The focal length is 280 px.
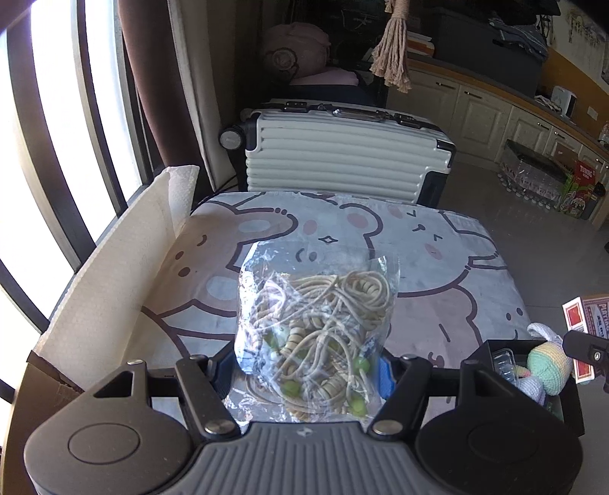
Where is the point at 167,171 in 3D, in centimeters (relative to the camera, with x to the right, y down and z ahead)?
(-25.4, -20.2, 46.4)

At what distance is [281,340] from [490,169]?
1.730m

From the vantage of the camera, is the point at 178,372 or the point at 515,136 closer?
the point at 178,372

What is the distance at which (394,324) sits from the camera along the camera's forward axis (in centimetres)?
42.3

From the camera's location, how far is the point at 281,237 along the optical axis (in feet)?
1.796

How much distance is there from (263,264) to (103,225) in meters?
0.498

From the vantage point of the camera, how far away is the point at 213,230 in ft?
1.845

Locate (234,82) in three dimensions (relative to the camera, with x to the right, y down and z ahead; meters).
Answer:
(-0.205, -0.584, 0.685)

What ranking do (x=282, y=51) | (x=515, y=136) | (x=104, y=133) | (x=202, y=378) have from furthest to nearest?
(x=515, y=136), (x=282, y=51), (x=104, y=133), (x=202, y=378)

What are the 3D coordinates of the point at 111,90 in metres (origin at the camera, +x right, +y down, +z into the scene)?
(-0.399, -0.393, 0.393)

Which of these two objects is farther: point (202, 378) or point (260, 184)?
point (260, 184)

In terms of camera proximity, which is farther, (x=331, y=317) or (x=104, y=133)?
(x=104, y=133)

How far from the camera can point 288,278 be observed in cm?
14.7

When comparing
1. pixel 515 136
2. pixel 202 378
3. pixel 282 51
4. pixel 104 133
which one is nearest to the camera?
pixel 202 378

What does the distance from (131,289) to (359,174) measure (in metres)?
0.519

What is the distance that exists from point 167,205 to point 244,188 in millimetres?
256

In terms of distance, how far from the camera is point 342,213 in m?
0.601

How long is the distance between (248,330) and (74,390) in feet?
1.125

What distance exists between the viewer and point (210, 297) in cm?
45.0

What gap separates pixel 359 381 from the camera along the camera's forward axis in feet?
0.412

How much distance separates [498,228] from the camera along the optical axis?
3.062 ft

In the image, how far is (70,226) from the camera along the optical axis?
33.7 cm

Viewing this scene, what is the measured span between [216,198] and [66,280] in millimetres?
389
